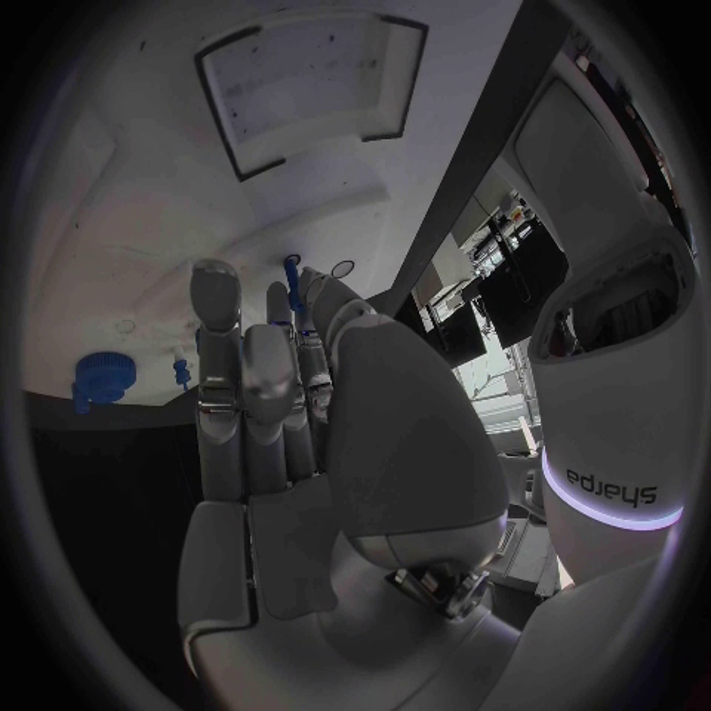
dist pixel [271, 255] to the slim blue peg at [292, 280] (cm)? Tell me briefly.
The estimated distance from the slim blue peg at [292, 280] to pixel [271, 255] is 1.9 cm.
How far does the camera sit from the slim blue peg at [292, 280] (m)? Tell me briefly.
The distance from the camera to the slim blue peg at [292, 280] is 0.121 m.
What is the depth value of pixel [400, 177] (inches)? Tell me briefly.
Pixel [400, 177] sits 4.3 in from the camera.
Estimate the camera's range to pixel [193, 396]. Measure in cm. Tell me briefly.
Seen from the camera, pixel [193, 396] lies at a depth of 27.0 cm.
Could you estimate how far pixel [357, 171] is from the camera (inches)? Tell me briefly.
Pixel [357, 171] lies at roughly 3.7 in from the camera.
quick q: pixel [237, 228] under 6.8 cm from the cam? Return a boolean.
false
